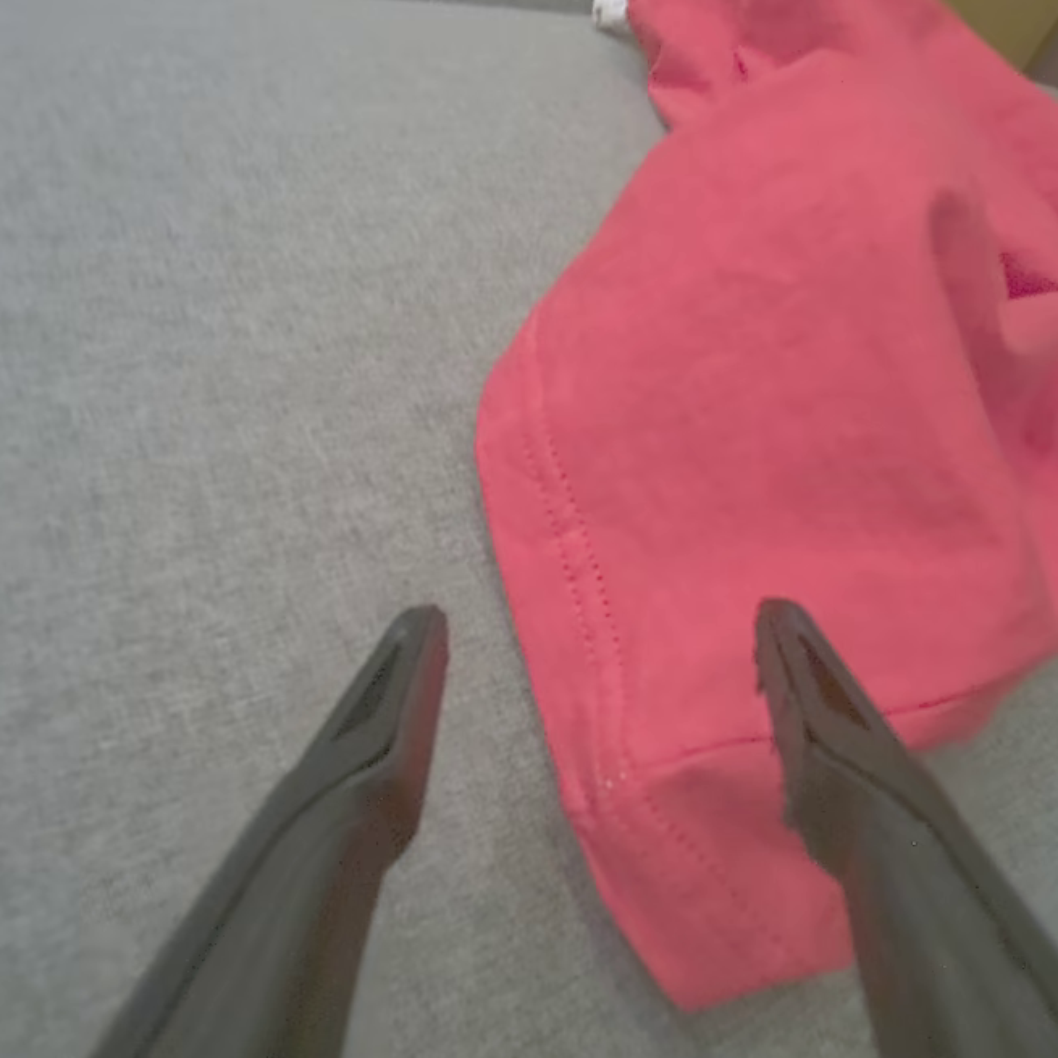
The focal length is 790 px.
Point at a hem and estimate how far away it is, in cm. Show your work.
Location: (574, 590)
Edge pixels: (483, 392), (725, 999)
Size in the image = sqrt((725 - 483)^2 + (999 - 392)^2) = 653 px
Real size: about 11.3 cm
Depth = focal length * real size / size in the image = 790 * 11.3 / 653 = 13.7 cm
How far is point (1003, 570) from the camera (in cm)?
11.5
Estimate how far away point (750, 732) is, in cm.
11.1
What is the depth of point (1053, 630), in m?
0.118
